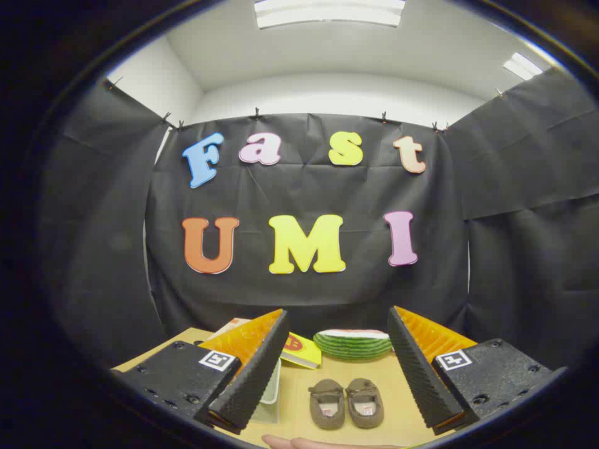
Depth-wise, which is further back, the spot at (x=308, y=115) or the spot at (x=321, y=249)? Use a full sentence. Comparing the spot at (x=321, y=249) and the spot at (x=308, y=115), the more distant object is the spot at (x=308, y=115).
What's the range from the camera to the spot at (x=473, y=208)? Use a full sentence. Measured from the camera, the spot at (x=473, y=208) is 736 mm away.
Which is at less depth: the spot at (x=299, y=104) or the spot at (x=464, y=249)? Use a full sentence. Of the two, the spot at (x=299, y=104) and the spot at (x=464, y=249), the one nearest the camera is the spot at (x=464, y=249).
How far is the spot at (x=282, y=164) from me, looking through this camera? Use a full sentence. From where the picture was taken, the spot at (x=282, y=164) is about 985 mm away.
